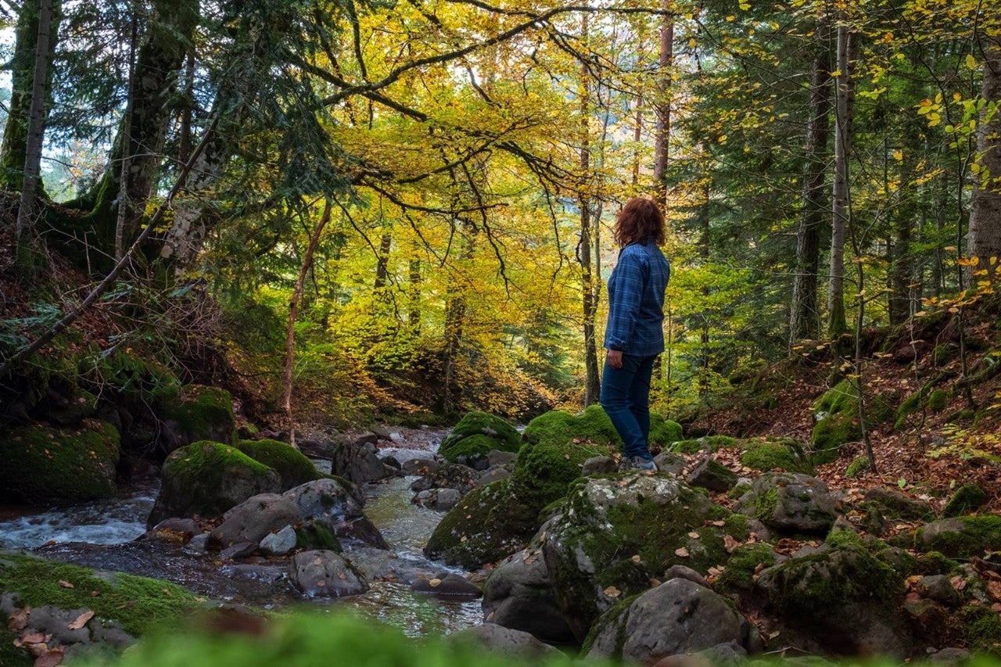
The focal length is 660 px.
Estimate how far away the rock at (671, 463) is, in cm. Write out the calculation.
Edge pixels: (654, 457), (685, 468)
True span ~ 33.5 cm
Span in pixels = sqrt((685 - 654)**2 + (468 - 457)**2) = 33 px
Distance from the camera = focal length * true span / span in pixels = 660 * 33.5 / 33 = 670.0 cm
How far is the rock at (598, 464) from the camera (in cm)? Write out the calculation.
Edge pixels: (581, 466), (618, 464)
True span ~ 35.0 cm
Span in pixels = sqrt((618 - 581)**2 + (466 - 464)**2) = 37 px
Distance from the camera = focal length * true span / span in pixels = 660 * 35.0 / 37 = 624.3 cm
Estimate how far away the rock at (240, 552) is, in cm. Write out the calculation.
Edge pixels: (219, 553), (256, 547)
True span ~ 38.1 cm
Span in pixels = sqrt((256 - 219)**2 + (553 - 547)**2) = 37 px
Distance from the camera = focal length * true span / span in pixels = 660 * 38.1 / 37 = 679.6 cm
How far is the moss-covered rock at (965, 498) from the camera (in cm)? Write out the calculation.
Edge pixels: (942, 511), (988, 497)
True span ~ 35.3 cm
Span in pixels = sqrt((988 - 942)**2 + (511 - 497)**2) = 48 px
Distance from the camera = focal length * true span / span in pixels = 660 * 35.3 / 48 = 485.4 cm
